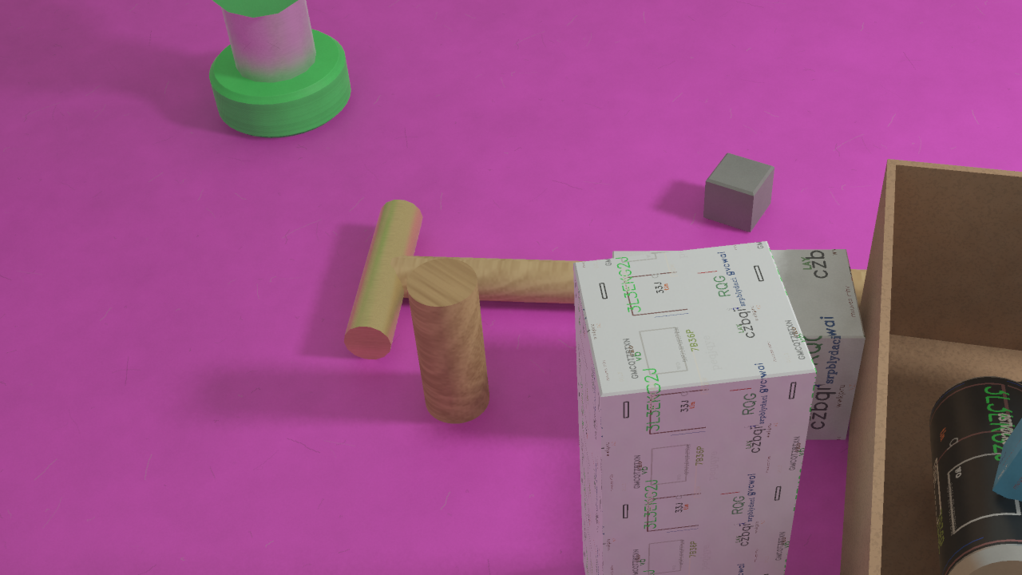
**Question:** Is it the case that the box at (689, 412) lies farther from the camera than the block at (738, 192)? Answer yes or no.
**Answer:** no

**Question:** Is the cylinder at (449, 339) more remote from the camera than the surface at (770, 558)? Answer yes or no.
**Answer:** yes

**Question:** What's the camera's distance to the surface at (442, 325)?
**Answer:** 61.5 cm

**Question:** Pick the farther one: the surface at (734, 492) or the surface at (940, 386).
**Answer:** the surface at (940, 386)

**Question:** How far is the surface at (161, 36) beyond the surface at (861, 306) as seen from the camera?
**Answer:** 30.1 cm

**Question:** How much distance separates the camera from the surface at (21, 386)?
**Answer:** 70.6 cm

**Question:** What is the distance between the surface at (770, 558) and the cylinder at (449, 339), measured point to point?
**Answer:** 20.4 cm

